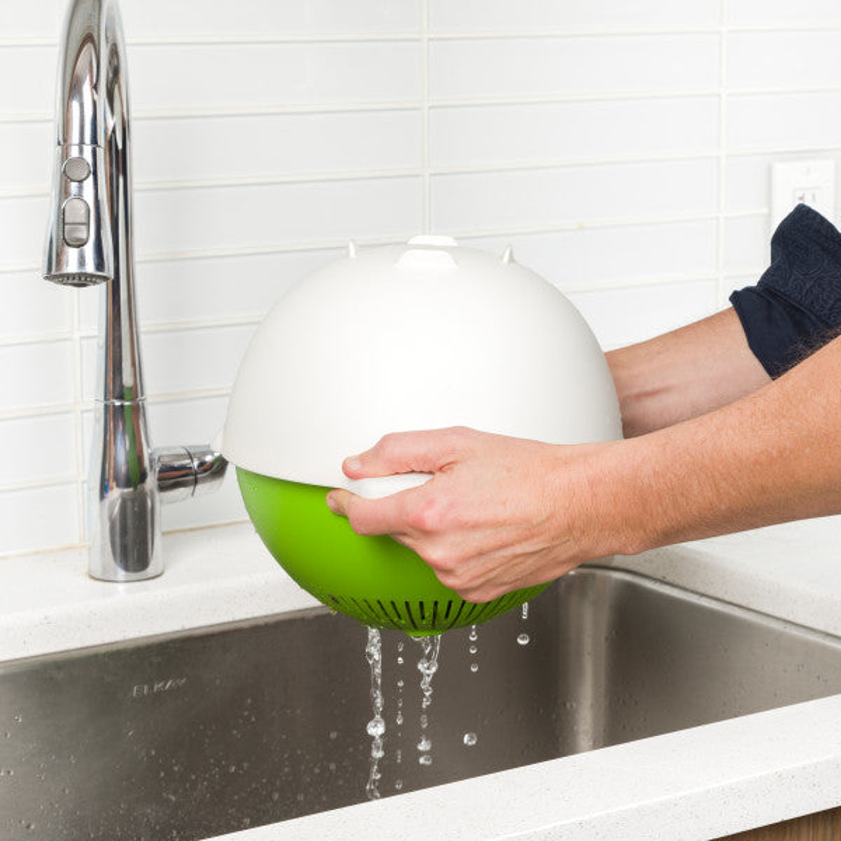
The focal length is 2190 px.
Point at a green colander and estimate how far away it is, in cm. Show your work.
Pixel: (358, 564)
Endpoints: (240, 488), (478, 623)
Apparent span = √((478 − 240)² + (623 − 488)²) = 274 px
Physical span ≈ 18.6 cm
Depth = focal length × physical span ÷ apparent span = 2190 × 18.6 ÷ 274 = 148.7 cm
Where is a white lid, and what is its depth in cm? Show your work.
Pixel: (415, 360)
Endpoints: (236, 383), (595, 338)
Apparent span = √((595 − 236)² + (383 − 338)²) = 362 px
Physical span ≈ 23.9 cm
Depth = focal length × physical span ÷ apparent span = 2190 × 23.9 ÷ 362 = 144.6 cm
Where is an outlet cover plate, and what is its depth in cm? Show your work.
Pixel: (802, 188)
Endpoints: (771, 198), (834, 177)
Apparent span = √((834 − 771)² + (198 − 177)²) = 66 px
Physical span ≈ 6.7 cm
Depth = focal length × physical span ÷ apparent span = 2190 × 6.7 ÷ 66 = 222.3 cm
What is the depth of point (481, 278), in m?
1.47
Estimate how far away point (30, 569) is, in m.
1.85
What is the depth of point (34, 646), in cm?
174.6
